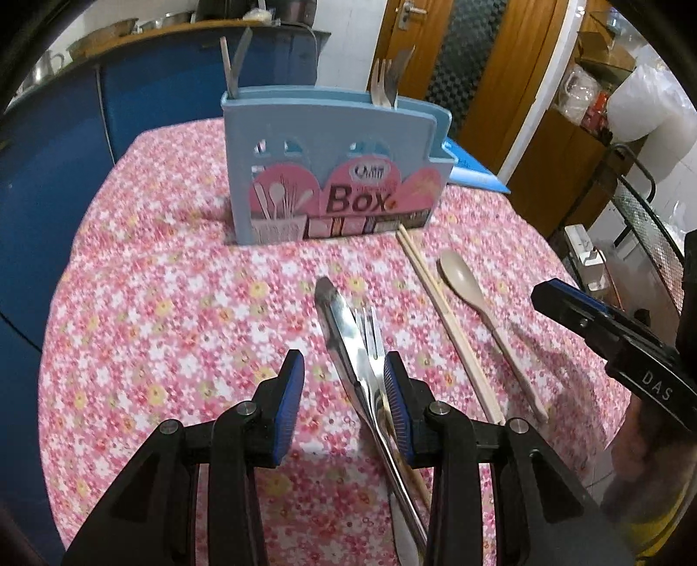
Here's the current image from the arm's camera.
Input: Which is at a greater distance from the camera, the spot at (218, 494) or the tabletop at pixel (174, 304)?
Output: The tabletop at pixel (174, 304).
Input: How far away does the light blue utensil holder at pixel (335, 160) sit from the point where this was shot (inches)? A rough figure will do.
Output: 6 inches.
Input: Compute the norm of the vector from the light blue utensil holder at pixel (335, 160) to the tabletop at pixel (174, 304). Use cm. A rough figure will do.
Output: 15 centimeters.
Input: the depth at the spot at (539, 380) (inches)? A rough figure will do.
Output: 7 inches.
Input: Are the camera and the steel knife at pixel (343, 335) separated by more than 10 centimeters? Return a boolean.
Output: True
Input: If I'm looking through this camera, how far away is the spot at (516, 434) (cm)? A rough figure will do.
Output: 6 centimeters.
